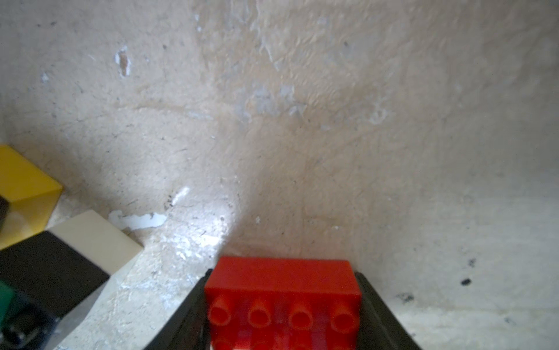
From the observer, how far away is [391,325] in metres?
0.065

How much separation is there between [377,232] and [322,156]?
1.66 inches

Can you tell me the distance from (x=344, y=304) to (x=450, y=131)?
7.6 cm

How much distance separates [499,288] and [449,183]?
0.186ft

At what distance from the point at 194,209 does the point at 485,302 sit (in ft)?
0.480

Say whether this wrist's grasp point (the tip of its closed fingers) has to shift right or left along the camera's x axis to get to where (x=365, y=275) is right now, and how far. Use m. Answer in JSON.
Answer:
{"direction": "right", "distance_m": 0.042}

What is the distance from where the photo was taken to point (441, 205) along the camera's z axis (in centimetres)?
8.5

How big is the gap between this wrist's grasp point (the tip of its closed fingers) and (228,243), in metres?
0.031

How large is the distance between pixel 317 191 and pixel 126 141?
0.295 feet

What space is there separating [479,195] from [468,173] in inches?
0.42

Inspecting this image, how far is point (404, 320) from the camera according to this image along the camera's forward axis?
3.95 inches

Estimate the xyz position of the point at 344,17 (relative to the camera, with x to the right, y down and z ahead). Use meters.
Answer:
(0.024, -0.054, 0.072)

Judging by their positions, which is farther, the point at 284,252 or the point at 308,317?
the point at 284,252

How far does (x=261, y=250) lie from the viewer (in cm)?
9.7

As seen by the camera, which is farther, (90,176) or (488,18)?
(90,176)

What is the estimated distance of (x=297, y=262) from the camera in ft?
0.309

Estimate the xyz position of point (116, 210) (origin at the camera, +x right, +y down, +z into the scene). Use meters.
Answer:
(-0.081, 0.017, 0.099)

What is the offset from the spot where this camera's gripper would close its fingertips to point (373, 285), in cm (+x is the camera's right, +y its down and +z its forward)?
(4.7, 0.1, 0.2)

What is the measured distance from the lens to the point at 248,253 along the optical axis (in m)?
0.098

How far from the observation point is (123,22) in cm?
7.8

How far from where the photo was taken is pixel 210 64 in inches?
3.12

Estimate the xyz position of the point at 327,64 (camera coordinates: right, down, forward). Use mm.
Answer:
(19, -39, 76)

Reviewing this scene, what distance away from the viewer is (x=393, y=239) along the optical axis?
0.091m
